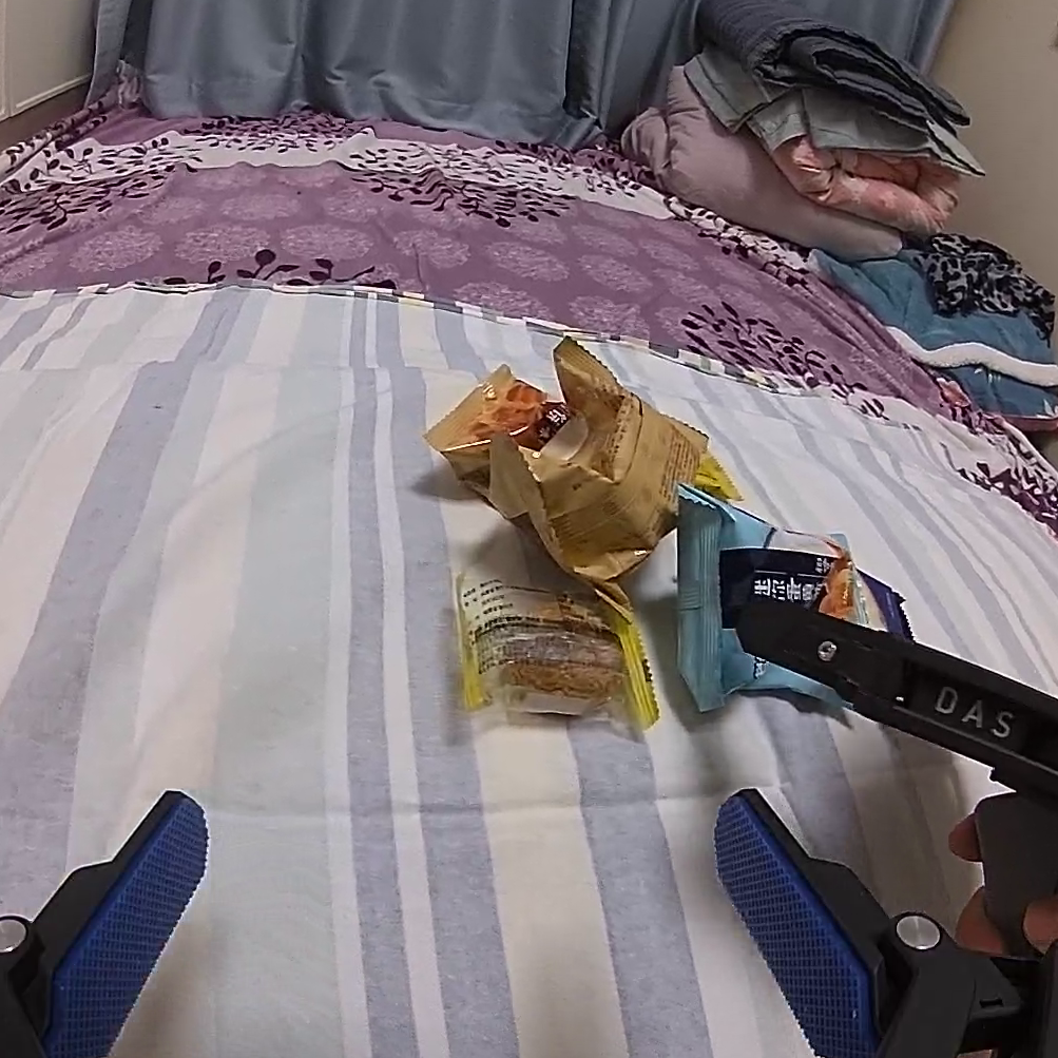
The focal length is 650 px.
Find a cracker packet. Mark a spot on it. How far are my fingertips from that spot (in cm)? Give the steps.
Where the fingertips would meet: pixel (453, 788), depth ≈ 13.1 cm
Cracker packet: pixel (535, 648), depth ≈ 19.9 cm
Forward = object depth − fingertip depth = 19.9 − 13.1 = 6.8 cm
Right of the fingertips ≈ 2.5 cm
Down from the fingertips ≈ -2.6 cm
Distance = √(forward² + right² + down²) = √(6.8² + 2.5² + (-2.6)²) = 7.7 cm
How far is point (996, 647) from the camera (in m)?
0.29
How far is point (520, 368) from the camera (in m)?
0.48
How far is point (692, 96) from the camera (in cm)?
96.6
